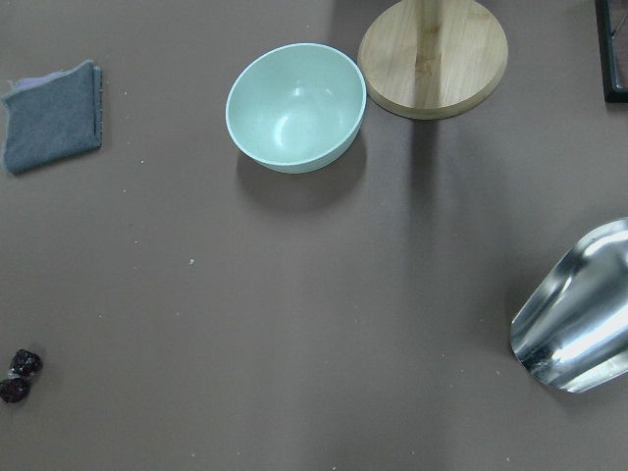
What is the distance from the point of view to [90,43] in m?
0.584

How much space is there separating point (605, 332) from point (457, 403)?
122 millimetres

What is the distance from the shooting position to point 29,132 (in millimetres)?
539

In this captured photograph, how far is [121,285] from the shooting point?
45.9cm

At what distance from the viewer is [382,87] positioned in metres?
0.459

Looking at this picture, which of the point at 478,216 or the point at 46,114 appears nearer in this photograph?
the point at 478,216

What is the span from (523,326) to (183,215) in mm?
334

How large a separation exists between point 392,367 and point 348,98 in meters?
0.253

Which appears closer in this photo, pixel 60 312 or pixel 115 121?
pixel 60 312

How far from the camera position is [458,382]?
0.366 m

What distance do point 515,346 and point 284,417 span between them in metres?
0.198

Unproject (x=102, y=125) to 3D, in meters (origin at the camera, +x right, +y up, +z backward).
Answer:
(-0.250, 0.128, -0.534)

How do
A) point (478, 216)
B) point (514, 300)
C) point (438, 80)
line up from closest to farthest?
point (514, 300)
point (478, 216)
point (438, 80)

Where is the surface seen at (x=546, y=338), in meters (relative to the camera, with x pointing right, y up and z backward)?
(0.177, -0.080, -0.348)

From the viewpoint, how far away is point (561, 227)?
1.277ft

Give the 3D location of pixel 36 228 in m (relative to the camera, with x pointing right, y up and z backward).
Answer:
(-0.311, 0.007, -0.505)

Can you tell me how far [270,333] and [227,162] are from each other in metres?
0.188

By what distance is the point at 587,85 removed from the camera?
0.426 meters

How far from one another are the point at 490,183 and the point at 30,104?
540 millimetres

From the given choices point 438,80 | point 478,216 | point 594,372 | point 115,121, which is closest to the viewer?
point 594,372

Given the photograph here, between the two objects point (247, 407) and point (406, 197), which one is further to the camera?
point (406, 197)

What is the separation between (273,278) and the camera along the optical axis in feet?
1.405

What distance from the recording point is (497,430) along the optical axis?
13.77 inches
